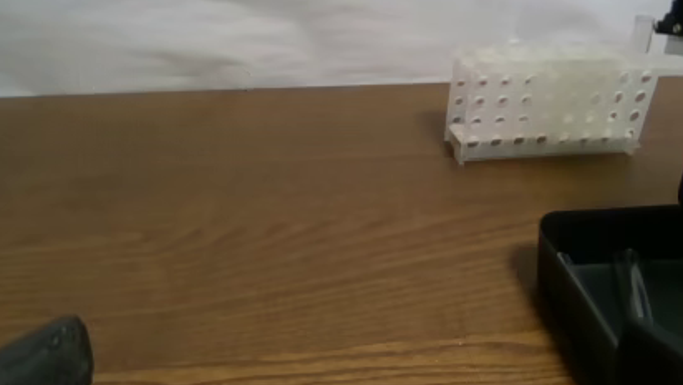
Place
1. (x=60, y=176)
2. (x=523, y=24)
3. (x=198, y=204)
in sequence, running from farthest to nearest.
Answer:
(x=523, y=24) > (x=60, y=176) > (x=198, y=204)

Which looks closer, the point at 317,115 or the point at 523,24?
the point at 317,115

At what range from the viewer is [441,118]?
1.853 feet

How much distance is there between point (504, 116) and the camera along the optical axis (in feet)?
1.55

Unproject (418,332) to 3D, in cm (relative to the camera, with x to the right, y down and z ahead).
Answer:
(4.6, 8.3, 32.7)

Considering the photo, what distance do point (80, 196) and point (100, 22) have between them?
0.23 m

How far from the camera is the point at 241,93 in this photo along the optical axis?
61.2 centimetres

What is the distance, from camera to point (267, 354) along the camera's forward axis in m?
0.31

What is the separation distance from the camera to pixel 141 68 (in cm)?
59.8

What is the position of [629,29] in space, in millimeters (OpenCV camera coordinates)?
(353, -200, 635)

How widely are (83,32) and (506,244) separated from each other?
0.48 metres

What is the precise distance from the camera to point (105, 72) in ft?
1.96

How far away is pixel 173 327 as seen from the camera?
32.8 centimetres

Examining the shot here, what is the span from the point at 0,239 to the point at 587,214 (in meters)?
0.41

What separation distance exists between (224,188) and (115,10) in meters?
0.26

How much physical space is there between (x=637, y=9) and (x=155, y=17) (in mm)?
561

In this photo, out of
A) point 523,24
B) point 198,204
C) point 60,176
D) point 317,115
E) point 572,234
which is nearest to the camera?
point 572,234

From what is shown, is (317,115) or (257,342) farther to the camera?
(317,115)

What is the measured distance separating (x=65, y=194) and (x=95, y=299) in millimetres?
136

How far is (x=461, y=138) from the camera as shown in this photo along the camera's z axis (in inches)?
18.88

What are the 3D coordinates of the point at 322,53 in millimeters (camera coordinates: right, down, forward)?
(-22, -161, 614)

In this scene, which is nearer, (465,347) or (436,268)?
(465,347)

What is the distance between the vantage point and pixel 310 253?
386 millimetres
